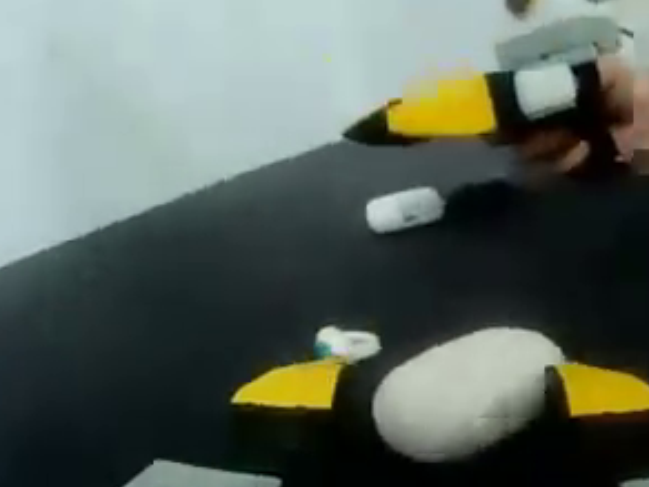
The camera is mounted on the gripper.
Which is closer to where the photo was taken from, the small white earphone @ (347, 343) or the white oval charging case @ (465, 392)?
white oval charging case
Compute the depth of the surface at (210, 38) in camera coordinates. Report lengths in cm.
67
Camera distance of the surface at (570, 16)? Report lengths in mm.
218
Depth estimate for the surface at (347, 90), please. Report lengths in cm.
88
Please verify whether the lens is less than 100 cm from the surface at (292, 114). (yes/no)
yes
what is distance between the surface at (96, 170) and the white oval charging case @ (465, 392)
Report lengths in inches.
24
